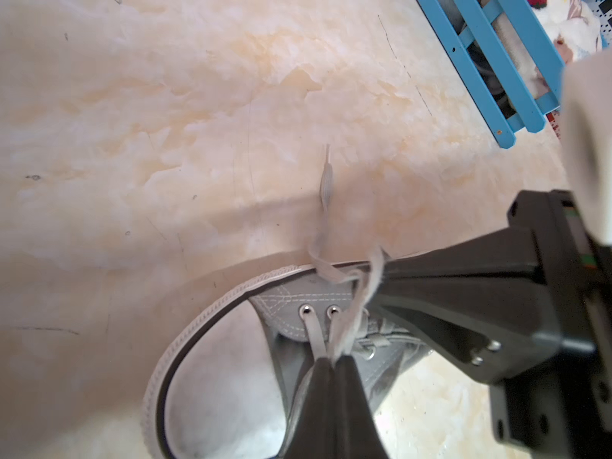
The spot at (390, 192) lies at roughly 249 millimetres from the camera.
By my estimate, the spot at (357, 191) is 234 millimetres from the camera.
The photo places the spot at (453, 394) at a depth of 211 millimetres.
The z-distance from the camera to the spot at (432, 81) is 334 millimetres.
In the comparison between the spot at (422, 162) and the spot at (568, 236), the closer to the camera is the spot at (568, 236).
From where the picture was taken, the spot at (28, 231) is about 149 millimetres away.
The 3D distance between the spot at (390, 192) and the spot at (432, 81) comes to 197 millimetres.
